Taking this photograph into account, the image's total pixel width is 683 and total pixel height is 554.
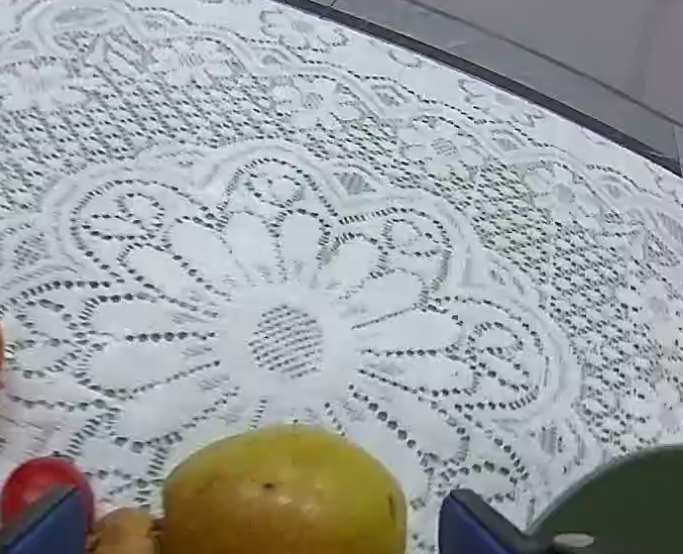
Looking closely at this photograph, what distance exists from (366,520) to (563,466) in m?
0.129

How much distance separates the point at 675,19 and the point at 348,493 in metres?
1.580

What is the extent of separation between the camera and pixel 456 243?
36.0cm

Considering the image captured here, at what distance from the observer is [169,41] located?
42.4 cm

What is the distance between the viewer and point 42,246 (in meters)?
0.285

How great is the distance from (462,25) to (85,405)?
1.520 metres

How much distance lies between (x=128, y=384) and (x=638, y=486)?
0.567ft

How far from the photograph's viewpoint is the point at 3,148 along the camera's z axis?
322 millimetres

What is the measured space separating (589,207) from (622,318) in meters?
0.088

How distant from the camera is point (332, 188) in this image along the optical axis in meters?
0.361

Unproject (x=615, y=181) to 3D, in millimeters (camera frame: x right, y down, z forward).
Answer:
(176, -62, 452)

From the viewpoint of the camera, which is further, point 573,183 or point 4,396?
point 573,183

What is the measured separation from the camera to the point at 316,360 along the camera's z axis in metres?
0.284

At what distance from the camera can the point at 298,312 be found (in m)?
0.299

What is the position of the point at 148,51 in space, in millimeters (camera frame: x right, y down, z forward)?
(-110, -134, 412)

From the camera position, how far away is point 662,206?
0.449 m

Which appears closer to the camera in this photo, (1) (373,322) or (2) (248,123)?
(1) (373,322)

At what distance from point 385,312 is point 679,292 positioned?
0.625ft

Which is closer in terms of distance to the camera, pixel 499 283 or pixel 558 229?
pixel 499 283

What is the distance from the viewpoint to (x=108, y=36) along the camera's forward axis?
41.3 cm

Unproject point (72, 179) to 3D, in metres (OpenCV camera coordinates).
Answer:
(-0.120, -0.045, 0.319)

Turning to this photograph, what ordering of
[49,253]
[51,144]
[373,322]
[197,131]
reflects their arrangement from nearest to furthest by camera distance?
[49,253], [373,322], [51,144], [197,131]

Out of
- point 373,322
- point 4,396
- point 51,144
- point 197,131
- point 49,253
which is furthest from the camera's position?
point 197,131
